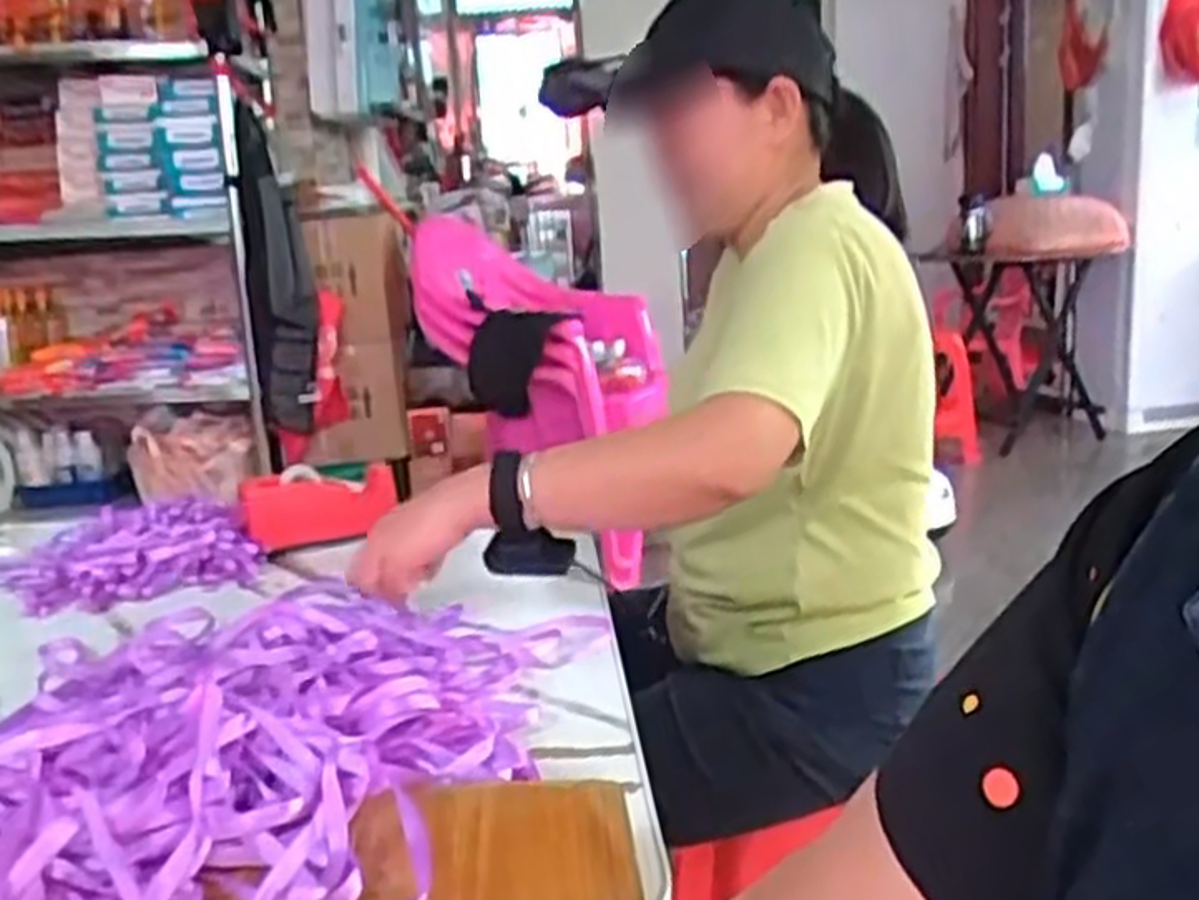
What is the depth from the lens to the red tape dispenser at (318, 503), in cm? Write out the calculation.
Opposite edges: (242, 518), (397, 498)
True span across the line of sight ≈ 15.5 cm
Span in pixels = √((397 − 242)² + (518 − 498)²) = 156 px
Focal length ≈ 1160 px
Distance from the camera = focal length × true span / span in pixels = 1160 × 15.5 / 156 = 115.3 cm
